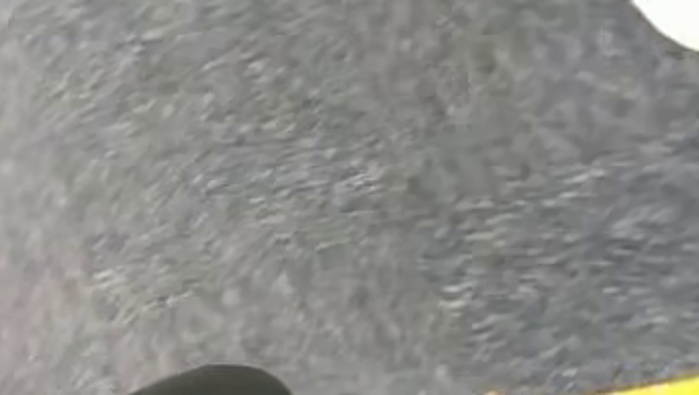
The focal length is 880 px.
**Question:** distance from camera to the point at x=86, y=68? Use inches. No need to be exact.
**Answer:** 43 inches

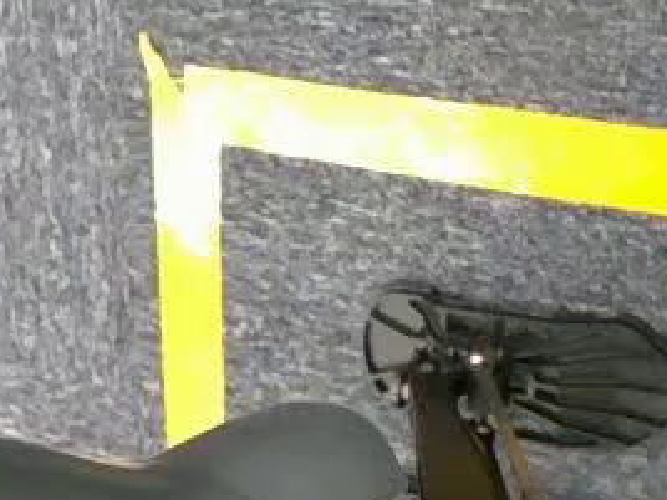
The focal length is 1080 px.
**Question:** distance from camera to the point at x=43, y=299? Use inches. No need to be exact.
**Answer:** 41 inches

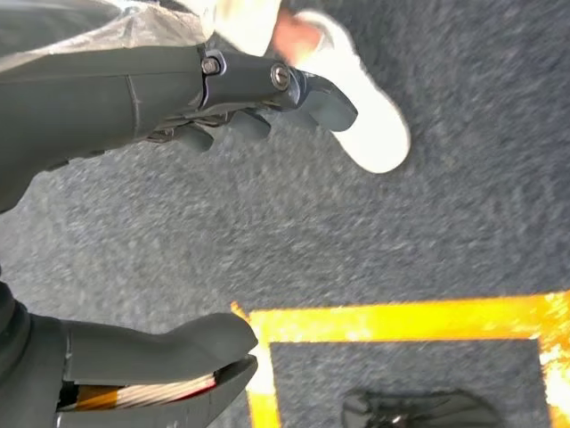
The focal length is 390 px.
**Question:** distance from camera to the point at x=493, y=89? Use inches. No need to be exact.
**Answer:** 24 inches

